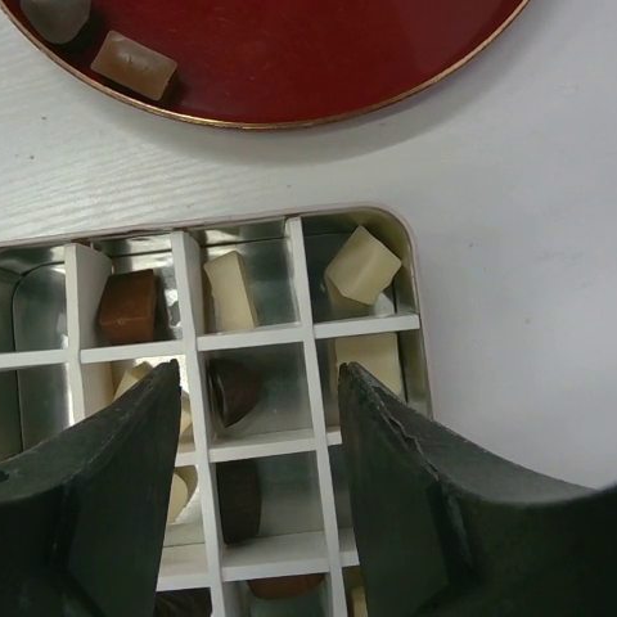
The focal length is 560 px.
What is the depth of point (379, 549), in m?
0.095
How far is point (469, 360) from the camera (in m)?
0.263
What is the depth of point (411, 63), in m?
0.266
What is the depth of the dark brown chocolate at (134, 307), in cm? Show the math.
Real span ~ 2.3 cm
Endpoints: (100, 307), (156, 307)
Span in pixels = 156 - 100 = 56 px
Distance = focal length * real span / span in pixels = 560 * 2.3 / 56 = 23.0 cm
